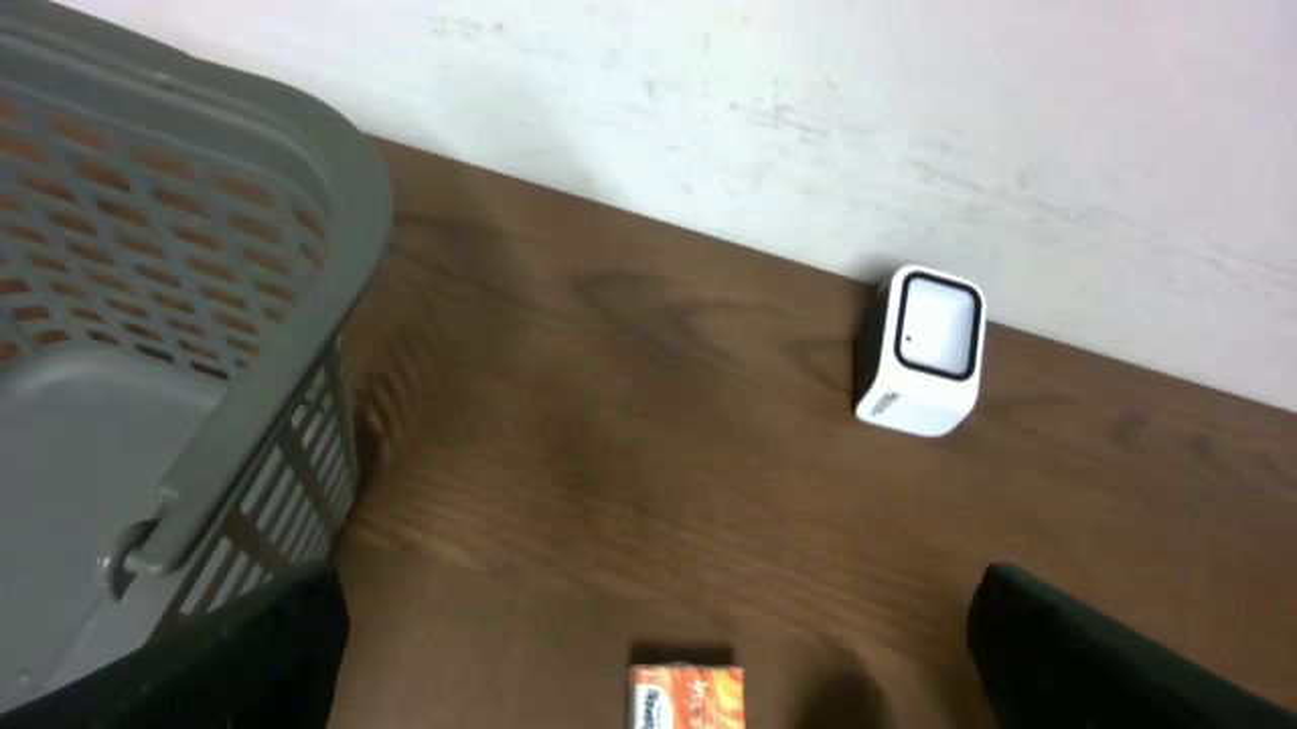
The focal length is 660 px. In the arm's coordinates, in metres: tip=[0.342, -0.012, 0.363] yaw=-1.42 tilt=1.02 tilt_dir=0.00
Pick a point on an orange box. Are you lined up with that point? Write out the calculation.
Orange box: at (685, 697)
Spot straight below the gripper: (508, 723)
Error right in the image ≈ 0.104 m
Error up in the image ≈ 0.014 m
Image right, in the arm's axes = (cos(yaw), sin(yaw)) = (cos(-1.42), sin(-1.42)) = (0.150, -0.989)
Image up, in the arm's axes = (-sin(yaw), cos(yaw)) = (0.989, 0.150)
Move = error right × image right + error up × image up = 0.104 × (0.150, -0.989) + 0.014 × (0.989, 0.150) = (0.029, -0.101) m
New position = tip + move = (0.342, -0.012) + (0.029, -0.101) = (0.371, -0.113) m
Length of the move = √(0.029² + (-0.101)²) = 0.105 m
Lined up (within 0.02 m)? 0.105 ≥ 0.02, so no
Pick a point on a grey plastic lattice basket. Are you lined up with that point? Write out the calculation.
Grey plastic lattice basket: at (150, 280)
Spot straight below the gripper: (508, 723)
Error right in the image ≈ -0.228 m
Error up in the image ≈ 0.207 m
Image right, in the arm's axes = (cos(yaw), sin(yaw)) = (cos(-1.42), sin(-1.42)) = (0.150, -0.989)
Image up, in the arm's axes = (-sin(yaw), cos(yaw)) = (0.989, 0.150)
Move = error right × image right + error up × image up = -0.228 × (0.150, -0.989) + 0.207 × (0.989, 0.150) = (0.171, 0.257) m
New position = tip + move = (0.342, -0.012) + (0.171, 0.257) = (0.513, 0.245) m
Length of the move = √(0.171² + 0.257²) = 0.309 m
Lined up (within 0.02 m)? 0.309 ≥ 0.02, so no
